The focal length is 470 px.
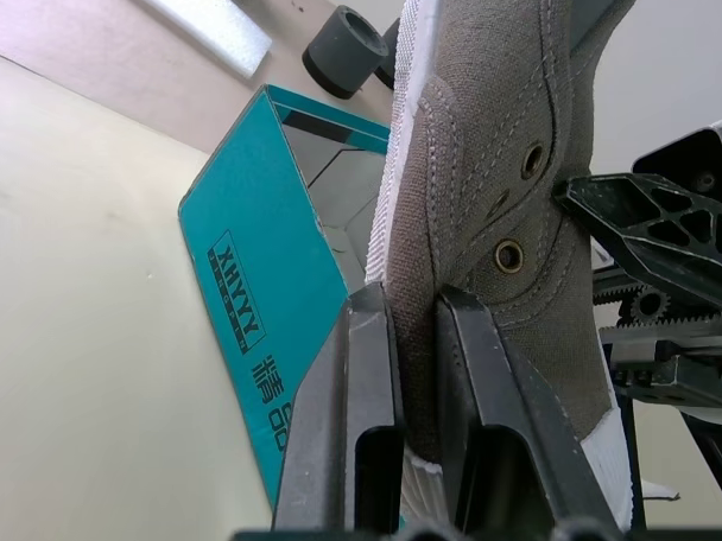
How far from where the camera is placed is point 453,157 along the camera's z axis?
0.300 ft

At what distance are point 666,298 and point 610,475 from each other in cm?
6.2

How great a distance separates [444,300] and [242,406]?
0.160 metres

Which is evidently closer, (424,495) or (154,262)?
(424,495)

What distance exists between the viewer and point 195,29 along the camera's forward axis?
35.4cm

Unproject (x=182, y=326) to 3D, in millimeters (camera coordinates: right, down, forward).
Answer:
(-85, 27, 222)

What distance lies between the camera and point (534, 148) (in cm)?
10.6

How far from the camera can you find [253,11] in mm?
447

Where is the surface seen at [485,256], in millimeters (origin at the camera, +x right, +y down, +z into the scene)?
(29, -3, 108)

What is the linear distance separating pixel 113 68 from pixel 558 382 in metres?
0.306

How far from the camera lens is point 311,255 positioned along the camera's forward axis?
7.24 inches

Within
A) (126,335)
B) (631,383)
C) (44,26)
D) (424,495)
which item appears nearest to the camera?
(424,495)

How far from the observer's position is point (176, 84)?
31.8 cm

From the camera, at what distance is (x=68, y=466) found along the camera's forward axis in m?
0.162

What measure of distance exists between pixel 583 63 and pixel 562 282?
53 mm

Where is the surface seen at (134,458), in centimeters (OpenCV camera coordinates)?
(-8.7, 7.2, 17.8)

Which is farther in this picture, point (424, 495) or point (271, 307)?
point (271, 307)

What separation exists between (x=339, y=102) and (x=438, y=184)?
1.328ft

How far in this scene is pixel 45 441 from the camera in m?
0.161

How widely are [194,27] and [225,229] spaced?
0.717 feet

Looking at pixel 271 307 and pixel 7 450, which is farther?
pixel 271 307

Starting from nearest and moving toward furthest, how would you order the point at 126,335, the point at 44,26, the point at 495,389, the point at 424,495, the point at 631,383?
the point at 495,389, the point at 424,495, the point at 631,383, the point at 126,335, the point at 44,26

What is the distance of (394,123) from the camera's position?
0.101 meters
